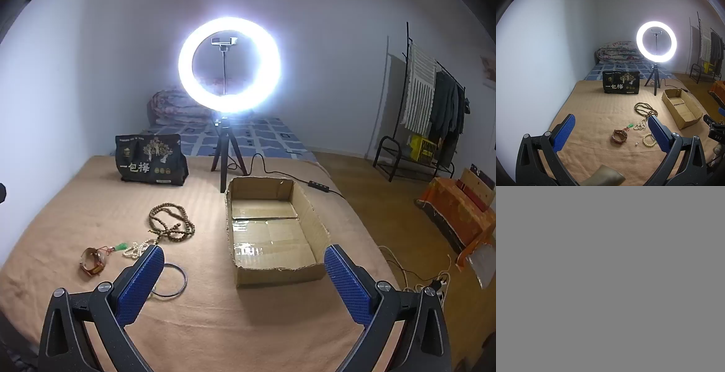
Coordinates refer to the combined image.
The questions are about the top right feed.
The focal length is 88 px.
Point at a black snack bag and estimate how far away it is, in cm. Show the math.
Position in the image: (620, 82)
Edge pixels: (602, 82), (639, 82)
Size in pixels = 639 - 602 = 37 px
Physical size ≈ 23.6 cm
Depth = focal length * physical size / size in pixels = 88 * 23.6 / 37 = 56.1 cm
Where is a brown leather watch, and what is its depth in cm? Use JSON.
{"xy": [619, 136], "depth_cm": 32.2}
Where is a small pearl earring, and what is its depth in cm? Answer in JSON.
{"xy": [637, 143], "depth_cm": 28.1}
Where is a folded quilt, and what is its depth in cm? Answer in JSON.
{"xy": [619, 51], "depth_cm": 118.5}
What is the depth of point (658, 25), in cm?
34.5
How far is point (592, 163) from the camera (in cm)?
22.7
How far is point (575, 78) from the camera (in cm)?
71.1
